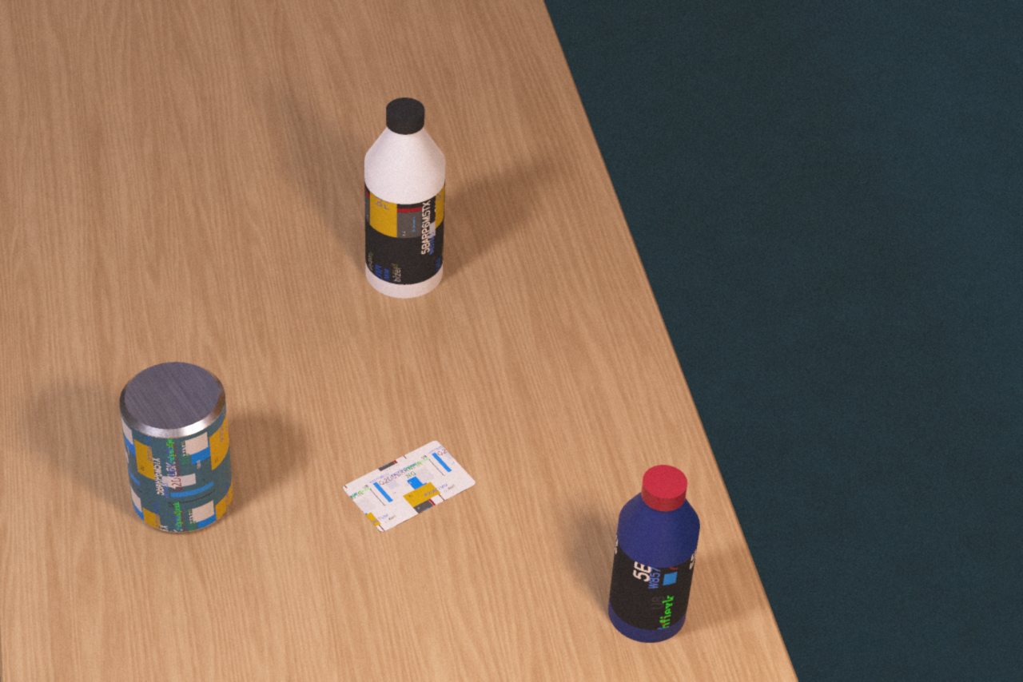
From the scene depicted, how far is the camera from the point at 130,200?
177.5 centimetres

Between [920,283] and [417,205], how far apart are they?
4.969 feet

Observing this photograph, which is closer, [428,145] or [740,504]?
[428,145]

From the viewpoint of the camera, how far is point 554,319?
1.691 m

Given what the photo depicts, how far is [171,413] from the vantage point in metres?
1.450

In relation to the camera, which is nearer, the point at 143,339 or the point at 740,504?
the point at 143,339

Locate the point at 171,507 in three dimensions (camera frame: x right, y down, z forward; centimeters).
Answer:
(-24.4, 12.0, 149.1)

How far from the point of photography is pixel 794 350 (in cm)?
288.7

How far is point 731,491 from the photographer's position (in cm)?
269.6

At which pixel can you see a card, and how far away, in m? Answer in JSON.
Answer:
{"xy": [408, 485], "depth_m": 1.556}

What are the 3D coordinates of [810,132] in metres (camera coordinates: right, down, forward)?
(0.466, -0.325, 3.236)

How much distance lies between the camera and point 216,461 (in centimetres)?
148.1

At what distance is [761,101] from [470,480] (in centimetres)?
184.1

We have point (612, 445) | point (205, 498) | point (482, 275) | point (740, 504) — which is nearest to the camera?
point (205, 498)

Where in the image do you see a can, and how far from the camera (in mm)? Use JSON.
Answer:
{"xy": [177, 446], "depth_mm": 1446}

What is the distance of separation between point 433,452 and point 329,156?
14.32 inches

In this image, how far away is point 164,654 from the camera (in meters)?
1.437

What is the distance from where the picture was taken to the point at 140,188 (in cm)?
178.6

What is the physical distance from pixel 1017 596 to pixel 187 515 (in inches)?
55.35
